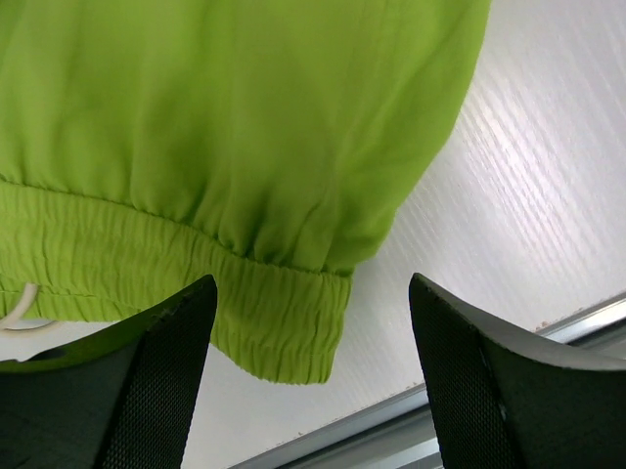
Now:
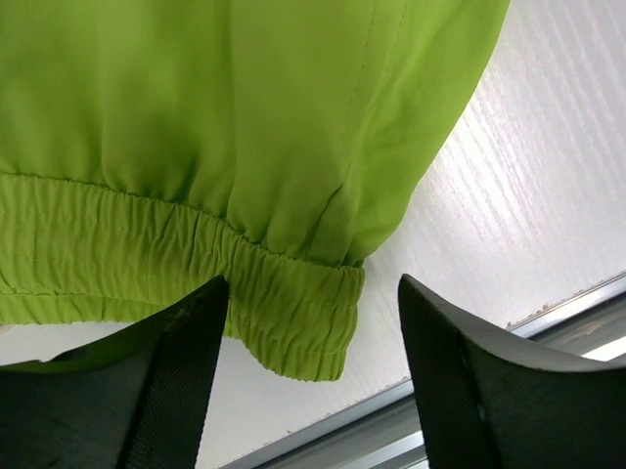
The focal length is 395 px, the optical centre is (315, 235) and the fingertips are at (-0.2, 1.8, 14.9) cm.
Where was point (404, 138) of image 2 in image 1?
[384, 160]
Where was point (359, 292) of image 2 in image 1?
[342, 299]
